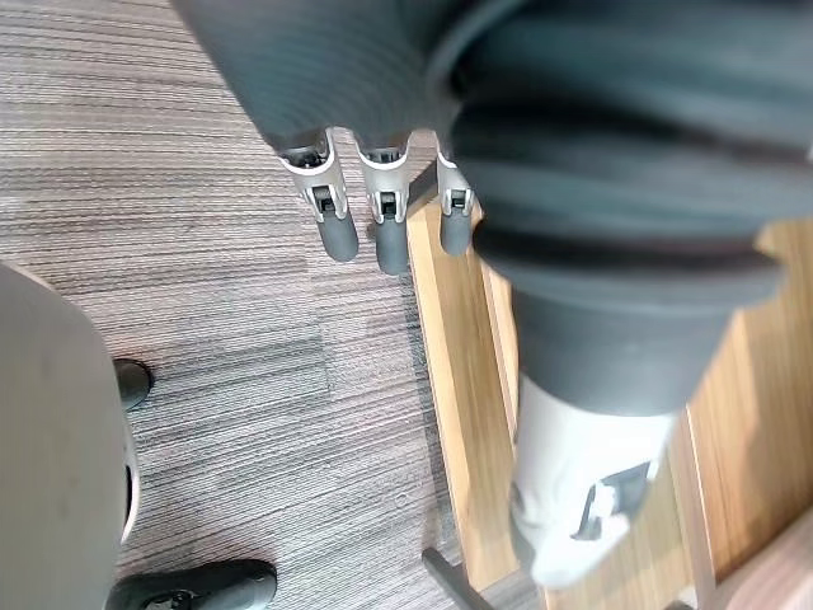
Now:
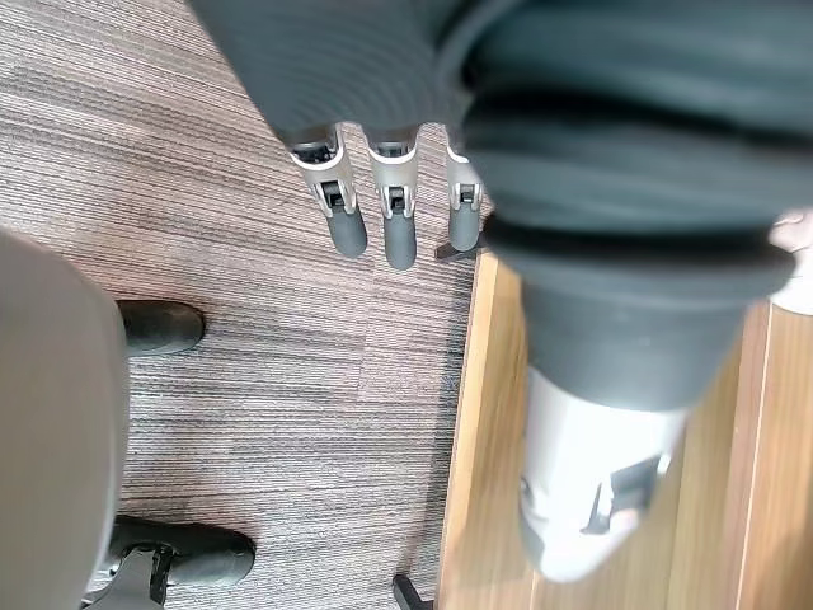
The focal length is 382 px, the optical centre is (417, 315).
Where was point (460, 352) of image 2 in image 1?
[419, 324]
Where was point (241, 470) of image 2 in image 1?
[236, 501]
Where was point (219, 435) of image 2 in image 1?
[201, 475]
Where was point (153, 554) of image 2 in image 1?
[170, 603]
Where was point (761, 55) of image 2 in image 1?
on the gripper
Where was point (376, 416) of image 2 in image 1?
[356, 409]
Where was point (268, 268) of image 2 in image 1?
[196, 298]
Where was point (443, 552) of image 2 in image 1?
[457, 518]
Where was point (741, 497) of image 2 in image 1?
hidden
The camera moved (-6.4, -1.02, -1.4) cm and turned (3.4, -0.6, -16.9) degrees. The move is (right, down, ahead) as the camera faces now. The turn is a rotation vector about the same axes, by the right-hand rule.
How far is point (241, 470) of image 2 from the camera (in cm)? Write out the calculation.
Match in image 1: (236, 501)
Lens distortion: small
Corrected for the turn = (236, 501) rotated by (-3.4, 0.6, 16.9) degrees = (186, 466)
Shift in x = 186 - 241 = -55 px
Pixels from centre = 186 - 417 = -231 px
Depth = (focal length * move right - pixels from centre * move ahead) / shift = (382 * (-6.4) - (-231) * (-1.4)) / (-55) = (-2444.8 - 323.4) / (-55) = -2768.2 / (-55) = 50.3 cm
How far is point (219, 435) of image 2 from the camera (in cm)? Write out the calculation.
Match in image 1: (201, 475)
Lens distortion: small
Corrected for the turn = (201, 475) rotated by (-3.4, 0.6, 16.9) degrees = (161, 430)
Shift in x = 161 - 219 = -58 px
Pixels from centre = 161 - 417 = -256 px
Depth = (focal length * move right - pixels from centre * move ahead) / shift = (382 * (-6.4) - (-256) * (-1.4)) / (-58) = (-2444.8 - 358.4) / (-58) = -2803.2 / (-58) = 48.3 cm
